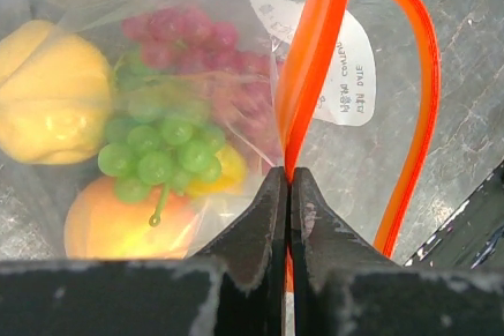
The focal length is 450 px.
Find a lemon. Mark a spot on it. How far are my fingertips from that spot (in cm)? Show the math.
Where the fingertips would meet: at (289, 174), depth ≈ 14.9 cm
Lemon: at (44, 81), depth ≈ 25.4 cm
Ahead = object depth − fingertip depth = 25.4 − 14.9 = 10.5 cm
Right of the fingertips ≈ -14.1 cm
Down from the fingertips ≈ -3.9 cm
Total distance = √(ahead² + right² + down²) = √(10.5² + (-14.1)² + (-3.9)²) = 18.0 cm
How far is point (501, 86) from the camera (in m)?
0.493
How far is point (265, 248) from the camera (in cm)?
8.3
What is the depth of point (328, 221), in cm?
9.8
